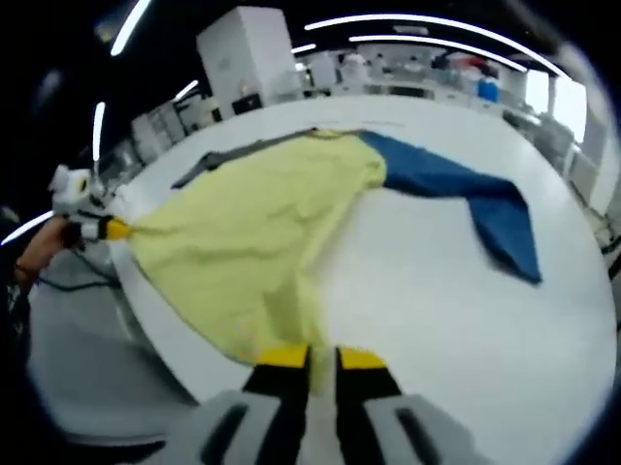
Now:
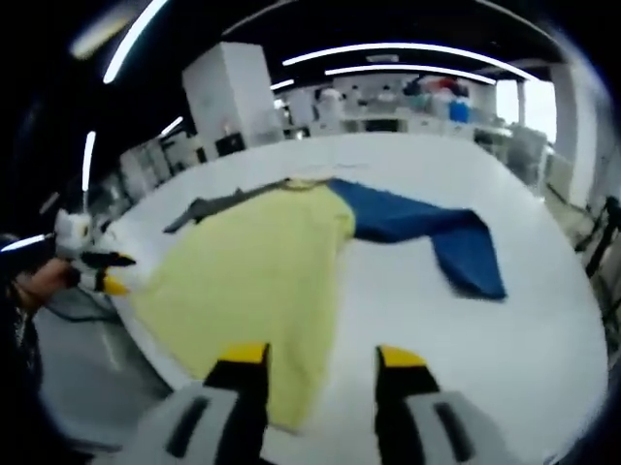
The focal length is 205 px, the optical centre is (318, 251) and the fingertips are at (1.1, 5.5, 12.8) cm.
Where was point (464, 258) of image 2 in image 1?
[502, 229]
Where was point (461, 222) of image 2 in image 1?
[500, 191]
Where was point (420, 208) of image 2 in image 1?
[457, 169]
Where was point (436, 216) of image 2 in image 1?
[474, 179]
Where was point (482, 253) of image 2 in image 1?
[520, 229]
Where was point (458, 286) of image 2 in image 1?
[493, 258]
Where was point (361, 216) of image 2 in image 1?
[393, 167]
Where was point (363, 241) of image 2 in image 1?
[393, 191]
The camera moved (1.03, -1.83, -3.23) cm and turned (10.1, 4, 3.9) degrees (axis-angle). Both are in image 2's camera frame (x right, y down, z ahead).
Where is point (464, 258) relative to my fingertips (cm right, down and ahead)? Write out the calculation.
Same point in image 1: (502, 229)
Lens distortion: too large to triangulate
Depth ≈ 19.6 cm
Right of the camera ≈ 17.3 cm
Down from the camera ≈ 0.8 cm
Offset = (right, down, depth) - fingertips = (17.3, 0.8, 19.6) - (1.1, 5.5, 12.8) = (16.2, -4.7, 6.8) cm
If I closed now, would that point be between the fingertips? no
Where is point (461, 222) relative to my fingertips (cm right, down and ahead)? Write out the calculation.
Same point in image 1: (500, 191)
Lens distortion: too large to triangulate
Depth ≈ 23.8 cm
Right of the camera ≈ 20.4 cm
Down from the camera ≈ -4.1 cm
Offset = (right, down, depth) - fingertips = (20.4, -4.1, 23.8) - (1.1, 5.5, 12.8) = (19.3, -9.6, 11.0) cm
If I closed now, would that point be between the fingertips? no
